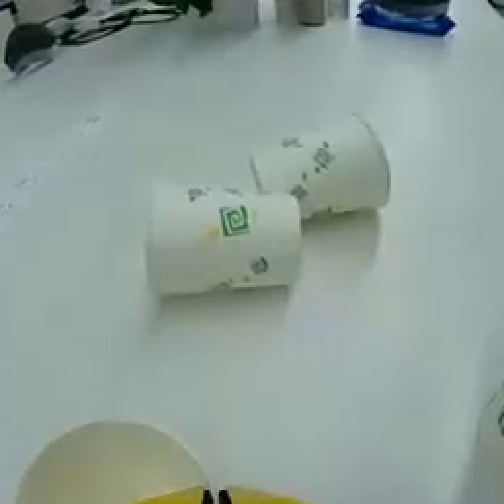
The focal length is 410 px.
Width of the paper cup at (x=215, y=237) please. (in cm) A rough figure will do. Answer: 5 cm
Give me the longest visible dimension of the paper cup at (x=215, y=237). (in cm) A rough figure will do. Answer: 8 cm
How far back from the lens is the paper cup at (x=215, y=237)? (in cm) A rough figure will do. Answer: 22 cm
